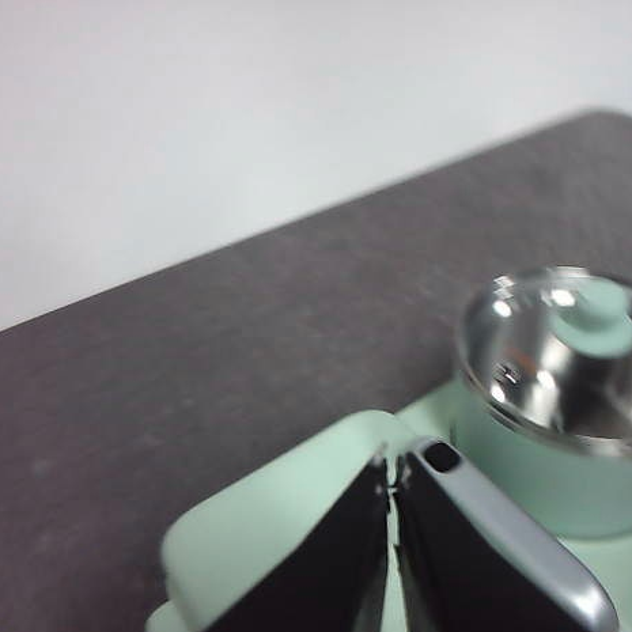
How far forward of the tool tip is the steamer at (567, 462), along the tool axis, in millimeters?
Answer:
175 mm in the pointing direction.
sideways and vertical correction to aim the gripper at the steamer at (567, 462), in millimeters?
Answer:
95 mm right and 116 mm down to line up with the steamer at (567, 462).
